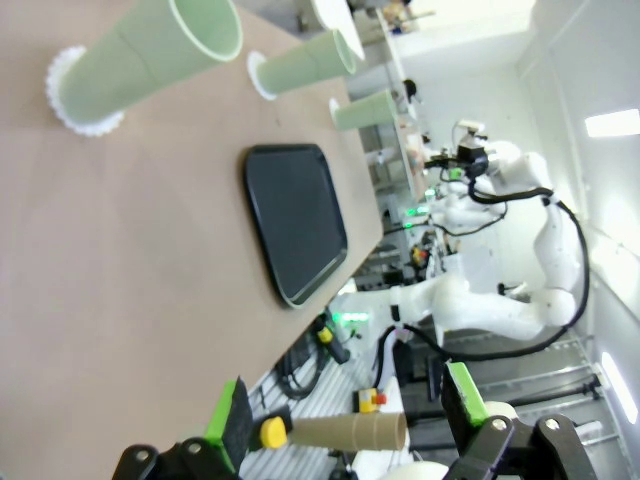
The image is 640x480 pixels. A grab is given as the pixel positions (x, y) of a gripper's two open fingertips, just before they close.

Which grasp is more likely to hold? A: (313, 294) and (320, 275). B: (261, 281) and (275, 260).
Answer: B

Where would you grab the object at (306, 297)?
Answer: [[311, 274], [322, 294]]

